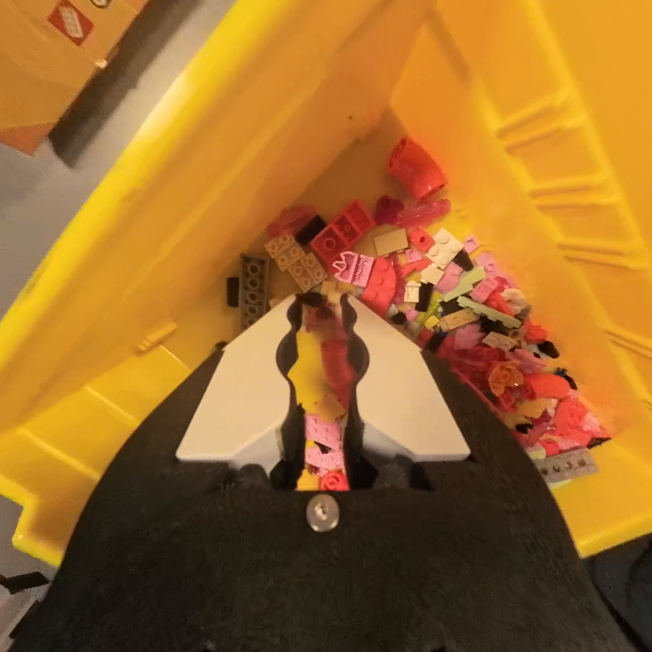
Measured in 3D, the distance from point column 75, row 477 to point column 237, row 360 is 8.7 cm.
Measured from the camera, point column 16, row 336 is 6.2 cm away.
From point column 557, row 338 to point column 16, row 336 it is 22.1 cm.
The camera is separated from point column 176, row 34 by 11.9 cm.
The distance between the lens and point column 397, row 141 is 13.1 cm.
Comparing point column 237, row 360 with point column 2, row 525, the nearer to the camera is point column 237, row 360.
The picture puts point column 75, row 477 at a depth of 10.9 cm.
